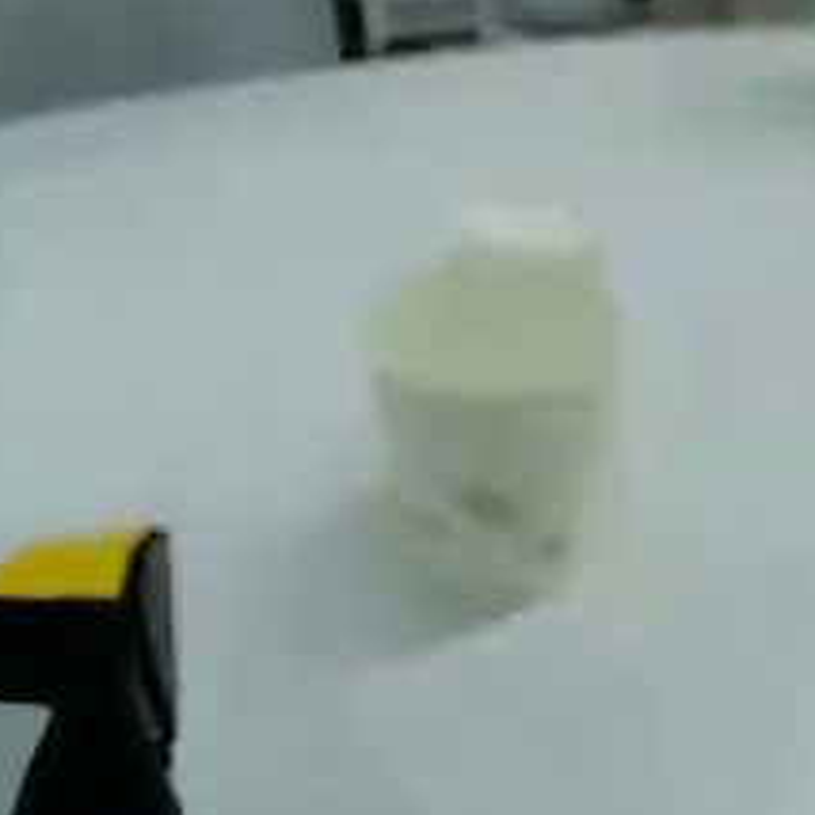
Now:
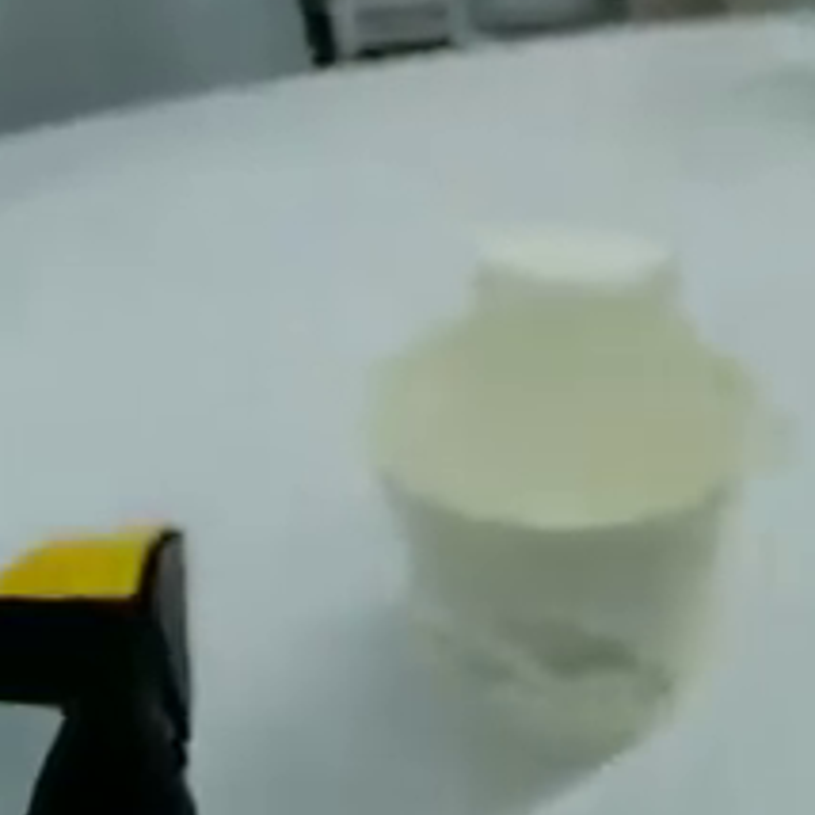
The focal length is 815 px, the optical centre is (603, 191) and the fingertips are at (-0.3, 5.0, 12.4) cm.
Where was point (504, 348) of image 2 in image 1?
[470, 299]
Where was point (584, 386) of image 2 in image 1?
[538, 325]
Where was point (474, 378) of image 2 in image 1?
[446, 324]
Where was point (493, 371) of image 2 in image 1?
[462, 318]
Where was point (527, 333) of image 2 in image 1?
[501, 287]
